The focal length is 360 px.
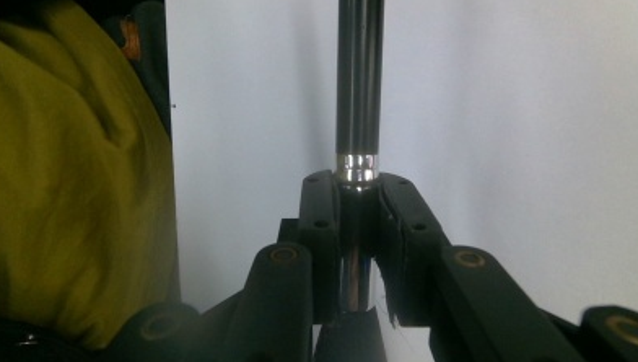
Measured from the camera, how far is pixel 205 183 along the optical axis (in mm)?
185

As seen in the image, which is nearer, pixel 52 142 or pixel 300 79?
pixel 300 79

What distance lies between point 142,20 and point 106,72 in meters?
0.073

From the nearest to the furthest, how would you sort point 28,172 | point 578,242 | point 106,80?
point 578,242, point 28,172, point 106,80

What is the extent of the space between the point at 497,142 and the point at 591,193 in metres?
0.048

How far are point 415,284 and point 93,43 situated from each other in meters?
0.333

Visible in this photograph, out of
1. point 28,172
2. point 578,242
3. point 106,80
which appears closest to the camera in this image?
point 578,242

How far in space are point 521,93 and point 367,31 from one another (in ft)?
0.409

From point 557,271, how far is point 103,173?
0.278 metres

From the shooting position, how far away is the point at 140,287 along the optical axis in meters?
0.244

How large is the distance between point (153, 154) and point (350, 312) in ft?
0.716

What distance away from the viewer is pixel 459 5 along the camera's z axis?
17.5cm

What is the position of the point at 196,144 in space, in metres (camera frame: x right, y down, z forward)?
(-0.065, -0.019, 0.187)

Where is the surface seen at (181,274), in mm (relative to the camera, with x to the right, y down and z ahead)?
(-71, 48, 182)

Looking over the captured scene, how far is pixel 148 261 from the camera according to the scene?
0.806ft

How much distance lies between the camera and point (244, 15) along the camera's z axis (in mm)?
190

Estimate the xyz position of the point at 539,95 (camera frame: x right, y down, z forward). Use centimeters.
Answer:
(10.6, -4.1, 16.7)

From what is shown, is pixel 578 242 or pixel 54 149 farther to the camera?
pixel 54 149

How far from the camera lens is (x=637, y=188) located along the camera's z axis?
158 mm

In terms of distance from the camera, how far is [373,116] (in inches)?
3.32

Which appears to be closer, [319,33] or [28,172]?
[319,33]

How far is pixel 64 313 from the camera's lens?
23.5 cm

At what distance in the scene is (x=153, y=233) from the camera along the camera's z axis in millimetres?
248
